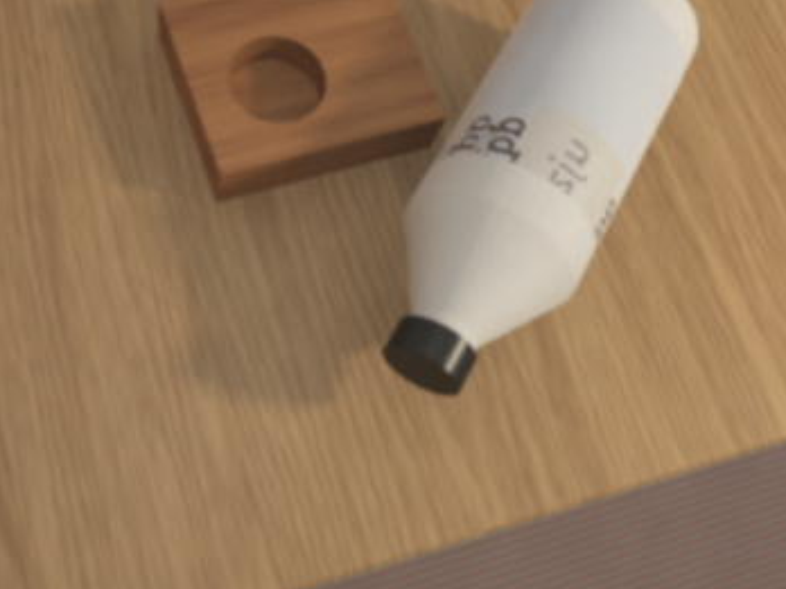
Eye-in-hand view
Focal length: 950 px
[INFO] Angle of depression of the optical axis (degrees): 66
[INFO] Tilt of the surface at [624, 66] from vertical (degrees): 77
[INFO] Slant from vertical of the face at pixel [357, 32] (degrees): 90
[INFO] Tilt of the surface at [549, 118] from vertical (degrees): 78
